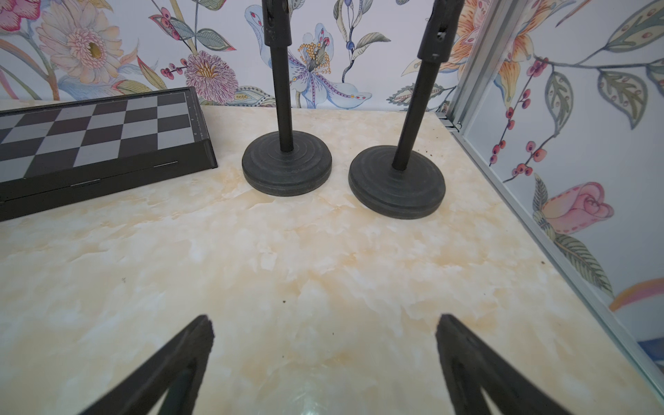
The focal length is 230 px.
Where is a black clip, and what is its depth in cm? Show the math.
Position in the image: (439, 36)
Edges: (427, 25), (455, 34)
Apparent size = sqrt((455 - 427)**2 + (34 - 25)**2) = 29 px
Actual size ~ 2.3 cm
Depth = focal length * actual size / apparent size = 230 * 2.3 / 29 = 18.2 cm
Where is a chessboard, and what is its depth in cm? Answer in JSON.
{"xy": [70, 144], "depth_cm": 24.6}
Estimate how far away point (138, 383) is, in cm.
6.0
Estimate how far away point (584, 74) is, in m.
0.268
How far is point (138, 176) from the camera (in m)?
0.255
